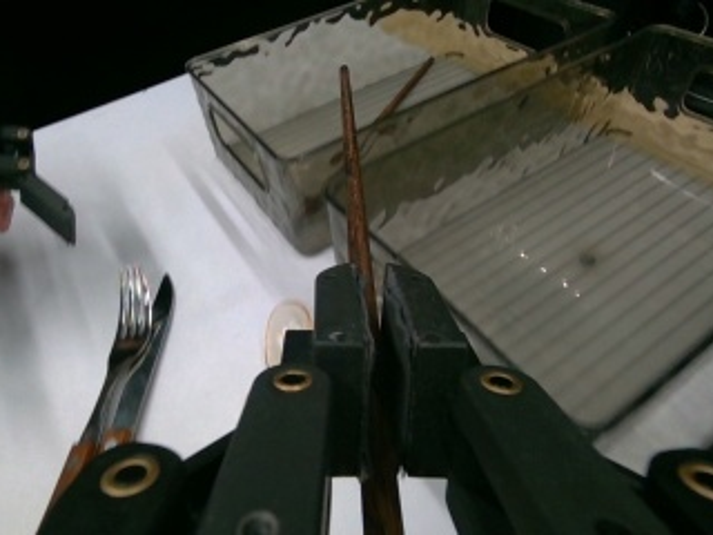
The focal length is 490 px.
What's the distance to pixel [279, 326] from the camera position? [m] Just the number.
0.274
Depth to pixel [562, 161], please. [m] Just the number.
0.355
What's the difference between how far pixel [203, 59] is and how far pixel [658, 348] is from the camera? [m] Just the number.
0.089
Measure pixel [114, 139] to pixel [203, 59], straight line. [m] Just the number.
0.136
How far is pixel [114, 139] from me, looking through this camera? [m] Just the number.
0.419
